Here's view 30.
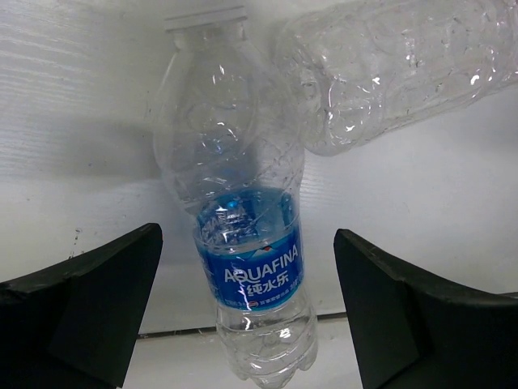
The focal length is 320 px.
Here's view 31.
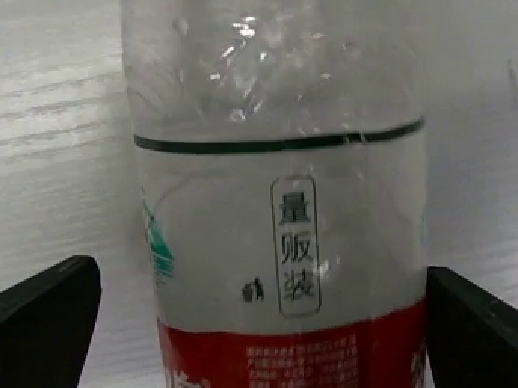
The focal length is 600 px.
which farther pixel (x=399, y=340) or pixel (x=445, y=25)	Pixel (x=445, y=25)
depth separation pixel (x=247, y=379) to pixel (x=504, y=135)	5.1cm
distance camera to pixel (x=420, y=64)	15.9cm
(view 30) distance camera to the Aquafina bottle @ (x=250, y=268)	14.6cm
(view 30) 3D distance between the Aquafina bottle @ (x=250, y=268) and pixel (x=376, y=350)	6.5cm
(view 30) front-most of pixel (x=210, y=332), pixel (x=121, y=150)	Pixel (x=121, y=150)
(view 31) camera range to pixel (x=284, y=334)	11.0cm
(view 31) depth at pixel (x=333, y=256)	11.0cm
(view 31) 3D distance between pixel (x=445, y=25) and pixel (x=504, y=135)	3.5cm
